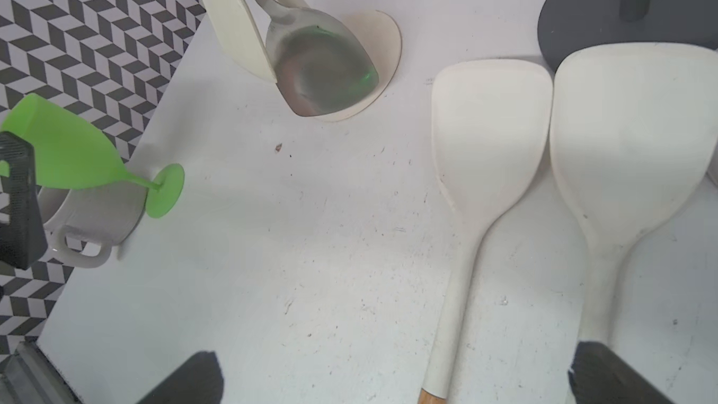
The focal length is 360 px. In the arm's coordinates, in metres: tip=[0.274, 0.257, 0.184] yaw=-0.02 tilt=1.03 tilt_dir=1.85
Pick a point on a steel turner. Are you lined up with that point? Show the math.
Steel turner: pixel (318, 71)
Spot straight below the gripper: (489, 365)
Offset right in the image ≈ -0.112 m
Offset up in the image ≈ 0.226 m
Image right, in the arm's axes = (cos(yaw), sin(yaw)) = (cos(-0.02), sin(-0.02)) = (1.000, -0.020)
Image up, in the arm's axes = (-sin(yaw), cos(yaw)) = (0.020, 1.000)
Move = offset right × image right + offset up × image up = -0.112 × (1.000, -0.020) + 0.226 × (0.020, 1.000) = (-0.107, 0.228) m
New position = tip + move = (0.274, 0.257) + (-0.107, 0.228) = (0.167, 0.485) m
Distance to move = √((-0.107)² + 0.228²) = 0.252 m
Lined up (within 0.02 m)? 0.252 ≥ 0.02, so no
